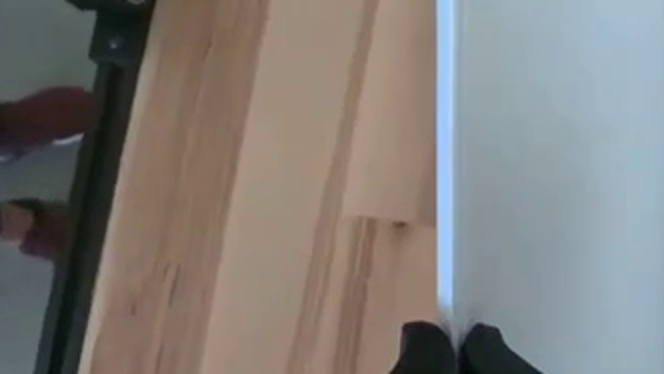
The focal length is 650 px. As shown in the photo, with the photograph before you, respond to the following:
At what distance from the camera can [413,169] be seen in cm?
23.7

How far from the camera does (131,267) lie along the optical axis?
0.860 feet

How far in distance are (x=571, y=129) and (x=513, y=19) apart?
0.068ft

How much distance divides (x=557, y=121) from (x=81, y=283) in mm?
217

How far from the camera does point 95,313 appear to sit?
26.3cm

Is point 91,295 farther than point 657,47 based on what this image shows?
Yes

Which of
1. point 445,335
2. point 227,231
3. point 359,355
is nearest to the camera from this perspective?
point 445,335

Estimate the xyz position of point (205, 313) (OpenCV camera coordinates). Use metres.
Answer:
(-0.048, 0.048, 0.249)

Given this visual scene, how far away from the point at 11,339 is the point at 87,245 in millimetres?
1085

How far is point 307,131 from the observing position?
25.2cm

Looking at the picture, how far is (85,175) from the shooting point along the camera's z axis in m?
0.28

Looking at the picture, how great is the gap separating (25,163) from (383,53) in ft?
4.02

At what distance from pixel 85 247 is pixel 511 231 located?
210mm

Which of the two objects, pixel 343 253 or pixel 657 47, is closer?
pixel 657 47

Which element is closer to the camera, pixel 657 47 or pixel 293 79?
pixel 657 47

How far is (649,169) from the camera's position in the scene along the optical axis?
11.0 cm

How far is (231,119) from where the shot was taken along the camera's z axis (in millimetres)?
263

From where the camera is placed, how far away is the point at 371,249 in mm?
235

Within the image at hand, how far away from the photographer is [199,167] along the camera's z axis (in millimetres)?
262

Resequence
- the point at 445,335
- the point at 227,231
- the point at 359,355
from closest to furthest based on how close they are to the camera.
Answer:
the point at 445,335, the point at 359,355, the point at 227,231

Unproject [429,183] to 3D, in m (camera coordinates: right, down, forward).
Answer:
(0.036, -0.001, 0.234)

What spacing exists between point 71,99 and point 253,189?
1.10 meters

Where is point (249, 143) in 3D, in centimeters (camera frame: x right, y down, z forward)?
(-3.1, -1.6, 25.8)
